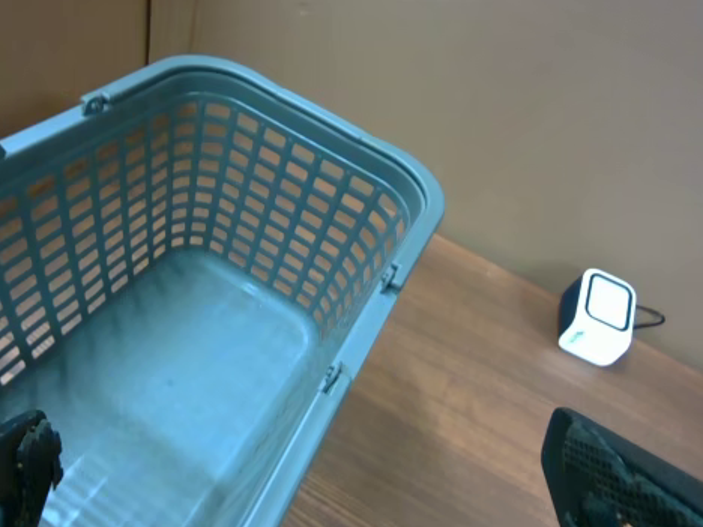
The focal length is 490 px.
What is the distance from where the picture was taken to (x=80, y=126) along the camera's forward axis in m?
0.372

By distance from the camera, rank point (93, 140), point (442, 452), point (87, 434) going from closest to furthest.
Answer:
1. point (93, 140)
2. point (87, 434)
3. point (442, 452)

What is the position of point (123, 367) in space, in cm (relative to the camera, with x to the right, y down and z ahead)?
(-24.3, 11.1, 49.6)

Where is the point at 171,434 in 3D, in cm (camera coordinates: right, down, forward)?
(-18.0, 17.2, 47.2)

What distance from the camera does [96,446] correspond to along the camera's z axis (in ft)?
1.440

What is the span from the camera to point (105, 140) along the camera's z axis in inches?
15.94

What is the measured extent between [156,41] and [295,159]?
420 millimetres

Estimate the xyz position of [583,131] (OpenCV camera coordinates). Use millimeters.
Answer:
(329, -189, 729)

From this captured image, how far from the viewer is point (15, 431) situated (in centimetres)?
7.7

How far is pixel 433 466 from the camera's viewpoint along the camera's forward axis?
0.584 meters

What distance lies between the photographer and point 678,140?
69.8cm

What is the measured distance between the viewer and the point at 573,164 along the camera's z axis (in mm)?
762

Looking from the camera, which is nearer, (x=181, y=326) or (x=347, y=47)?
(x=181, y=326)

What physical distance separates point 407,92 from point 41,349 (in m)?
0.619

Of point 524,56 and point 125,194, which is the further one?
point 524,56

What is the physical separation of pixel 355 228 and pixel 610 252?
0.509 metres

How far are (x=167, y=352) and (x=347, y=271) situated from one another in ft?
0.728

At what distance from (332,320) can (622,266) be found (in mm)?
533

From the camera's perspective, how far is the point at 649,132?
70.3cm

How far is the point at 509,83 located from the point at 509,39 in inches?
2.34

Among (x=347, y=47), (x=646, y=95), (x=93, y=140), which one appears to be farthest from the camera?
(x=347, y=47)

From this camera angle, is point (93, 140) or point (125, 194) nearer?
point (93, 140)

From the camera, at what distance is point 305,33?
0.767 m
